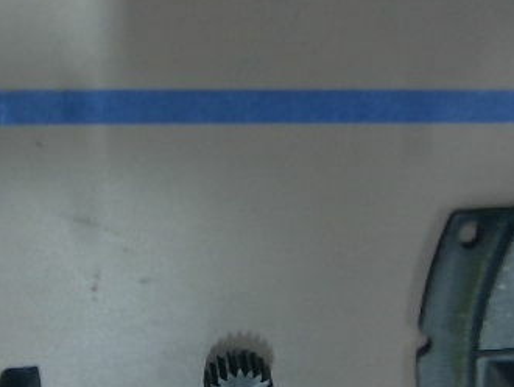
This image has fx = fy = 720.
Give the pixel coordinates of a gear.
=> (240,383)
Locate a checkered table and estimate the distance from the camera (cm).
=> not in the image
